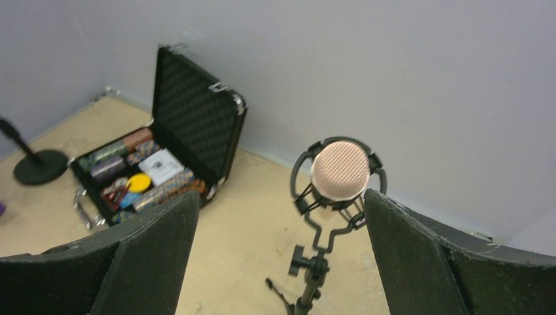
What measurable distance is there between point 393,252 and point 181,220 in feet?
0.288

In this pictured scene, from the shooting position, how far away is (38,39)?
0.718 m

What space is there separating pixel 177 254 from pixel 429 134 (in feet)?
1.740

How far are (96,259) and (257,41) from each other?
57.1cm

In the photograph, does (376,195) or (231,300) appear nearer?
(376,195)

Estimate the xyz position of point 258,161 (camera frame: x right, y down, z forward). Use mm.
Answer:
(-65, -1, 732)

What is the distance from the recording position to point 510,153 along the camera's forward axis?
487mm

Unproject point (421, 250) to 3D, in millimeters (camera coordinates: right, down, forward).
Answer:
(43, 27, 87)

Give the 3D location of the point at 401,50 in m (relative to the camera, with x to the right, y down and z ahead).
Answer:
(0.193, -0.182, 0.462)

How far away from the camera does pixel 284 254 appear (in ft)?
1.859

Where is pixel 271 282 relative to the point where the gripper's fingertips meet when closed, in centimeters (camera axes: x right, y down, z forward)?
(-2.1, 19.7, 37.6)

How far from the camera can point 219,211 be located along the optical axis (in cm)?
62.5

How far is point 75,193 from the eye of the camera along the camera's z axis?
25.15 inches

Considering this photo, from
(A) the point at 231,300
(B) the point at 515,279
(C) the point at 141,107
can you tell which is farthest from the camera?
(C) the point at 141,107

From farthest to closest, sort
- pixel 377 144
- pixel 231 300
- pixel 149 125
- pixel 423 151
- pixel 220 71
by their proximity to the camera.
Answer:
pixel 149 125 → pixel 220 71 → pixel 377 144 → pixel 423 151 → pixel 231 300

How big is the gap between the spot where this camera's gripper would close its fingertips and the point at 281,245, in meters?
0.455

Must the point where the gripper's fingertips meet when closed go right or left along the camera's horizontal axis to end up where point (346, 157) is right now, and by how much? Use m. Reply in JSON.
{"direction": "right", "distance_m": 0.052}

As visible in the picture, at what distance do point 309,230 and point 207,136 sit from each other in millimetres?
302

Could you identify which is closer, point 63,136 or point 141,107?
point 63,136

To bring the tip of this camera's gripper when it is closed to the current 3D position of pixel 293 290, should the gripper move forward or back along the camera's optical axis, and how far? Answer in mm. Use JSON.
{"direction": "forward", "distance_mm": 373}

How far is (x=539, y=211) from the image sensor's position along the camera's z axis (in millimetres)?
530

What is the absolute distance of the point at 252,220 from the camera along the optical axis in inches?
24.22

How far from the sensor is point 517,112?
1.448 ft

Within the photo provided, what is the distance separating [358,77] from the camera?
52.5 cm

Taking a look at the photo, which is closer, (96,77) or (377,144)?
(377,144)

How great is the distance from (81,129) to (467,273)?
934 millimetres
